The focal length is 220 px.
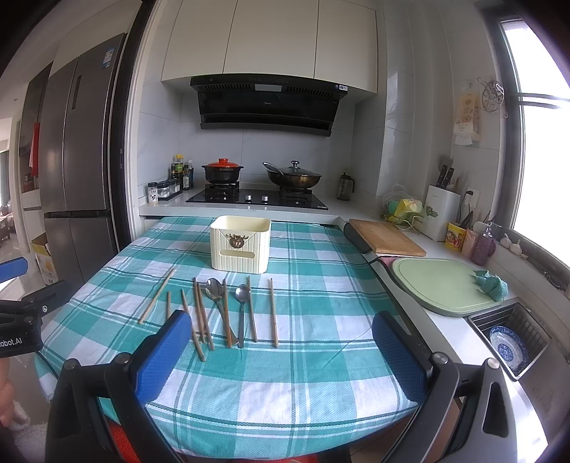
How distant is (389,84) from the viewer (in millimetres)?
844

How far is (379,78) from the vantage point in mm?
907

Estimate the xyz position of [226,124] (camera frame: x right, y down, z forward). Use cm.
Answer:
(-36.3, -81.3, 126.9)

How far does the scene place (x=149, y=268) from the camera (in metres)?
0.572

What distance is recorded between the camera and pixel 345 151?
146.6 centimetres

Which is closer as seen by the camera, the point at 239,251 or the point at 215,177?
the point at 239,251

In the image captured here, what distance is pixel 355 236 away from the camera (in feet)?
2.671

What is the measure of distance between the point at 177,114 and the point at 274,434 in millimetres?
1720

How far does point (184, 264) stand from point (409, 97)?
54.47 inches

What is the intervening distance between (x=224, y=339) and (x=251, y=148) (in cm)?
137.0

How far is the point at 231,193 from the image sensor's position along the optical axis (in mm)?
1234

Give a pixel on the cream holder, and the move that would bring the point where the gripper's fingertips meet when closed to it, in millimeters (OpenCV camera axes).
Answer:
(239, 249), offset (-112, -27, 453)

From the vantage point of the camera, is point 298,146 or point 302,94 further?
point 298,146

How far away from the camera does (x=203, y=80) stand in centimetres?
90.7

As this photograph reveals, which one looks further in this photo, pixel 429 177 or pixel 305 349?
pixel 429 177

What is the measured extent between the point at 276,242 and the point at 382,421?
2.275ft

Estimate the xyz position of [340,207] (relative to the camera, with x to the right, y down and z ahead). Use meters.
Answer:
(0.348, -0.230, 1.242)

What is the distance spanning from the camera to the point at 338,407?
26.0cm
